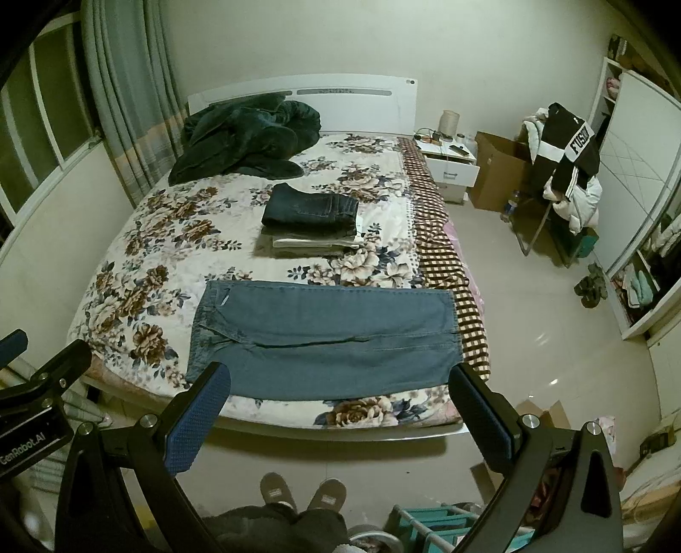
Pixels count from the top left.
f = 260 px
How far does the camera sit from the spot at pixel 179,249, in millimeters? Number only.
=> 978
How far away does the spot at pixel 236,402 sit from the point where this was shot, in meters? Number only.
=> 0.666
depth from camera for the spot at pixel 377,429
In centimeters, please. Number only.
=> 67.1
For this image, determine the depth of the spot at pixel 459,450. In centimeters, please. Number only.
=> 92.1
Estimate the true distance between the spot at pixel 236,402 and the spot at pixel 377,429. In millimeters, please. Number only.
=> 412
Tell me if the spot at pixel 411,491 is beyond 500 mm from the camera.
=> Yes
